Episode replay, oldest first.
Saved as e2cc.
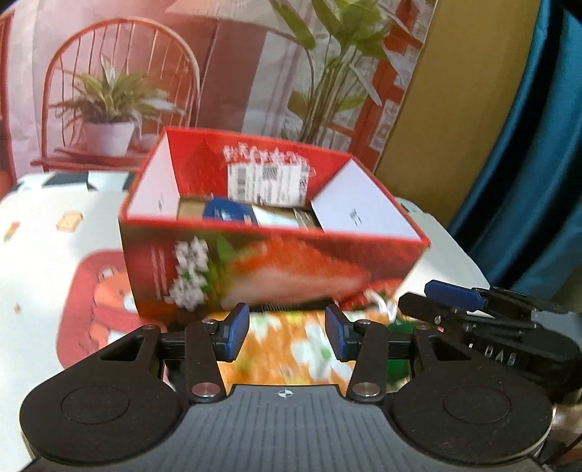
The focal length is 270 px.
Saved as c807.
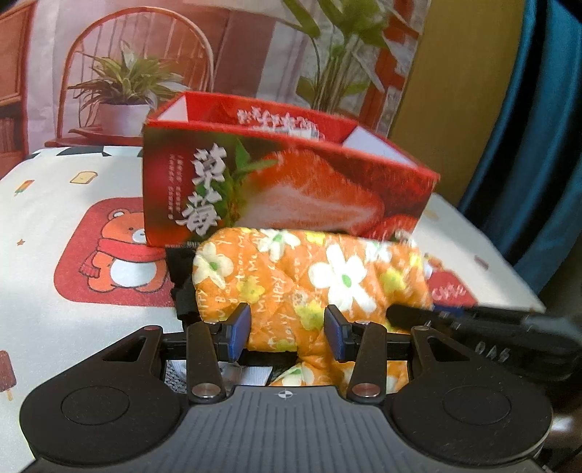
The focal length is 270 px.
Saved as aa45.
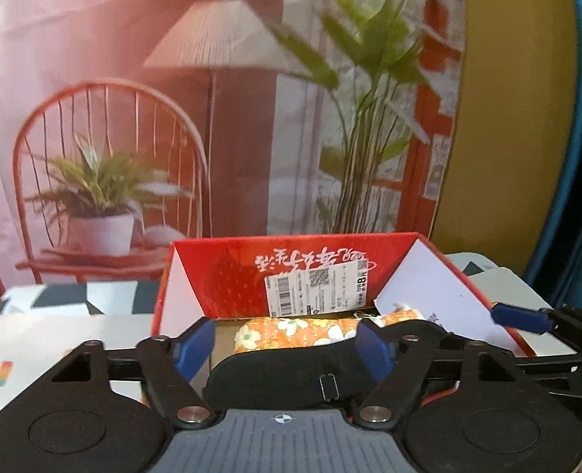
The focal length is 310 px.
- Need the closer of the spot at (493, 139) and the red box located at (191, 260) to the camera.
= red box located at (191, 260)
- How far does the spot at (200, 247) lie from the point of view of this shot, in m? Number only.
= 0.329
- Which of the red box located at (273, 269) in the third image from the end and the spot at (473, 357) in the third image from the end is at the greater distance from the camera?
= red box located at (273, 269) in the third image from the end
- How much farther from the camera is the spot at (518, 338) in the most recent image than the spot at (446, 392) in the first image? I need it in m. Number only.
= 0.164
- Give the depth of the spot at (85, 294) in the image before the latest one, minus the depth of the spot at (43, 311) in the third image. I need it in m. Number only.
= -0.170
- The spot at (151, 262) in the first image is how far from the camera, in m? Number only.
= 0.210
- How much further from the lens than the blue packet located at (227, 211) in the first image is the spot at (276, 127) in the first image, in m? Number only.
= 0.264
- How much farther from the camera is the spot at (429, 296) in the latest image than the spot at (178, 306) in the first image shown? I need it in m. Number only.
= 0.082
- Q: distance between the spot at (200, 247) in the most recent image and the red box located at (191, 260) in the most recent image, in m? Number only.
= 0.020
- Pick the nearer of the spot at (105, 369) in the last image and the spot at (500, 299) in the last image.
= spot at (105, 369) in the last image
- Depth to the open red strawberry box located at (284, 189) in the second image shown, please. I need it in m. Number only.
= 0.246
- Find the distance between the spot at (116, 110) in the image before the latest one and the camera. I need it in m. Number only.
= 0.521
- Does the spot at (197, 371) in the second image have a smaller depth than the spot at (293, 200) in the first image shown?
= Yes
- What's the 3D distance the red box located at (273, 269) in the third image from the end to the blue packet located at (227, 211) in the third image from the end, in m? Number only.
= 0.150
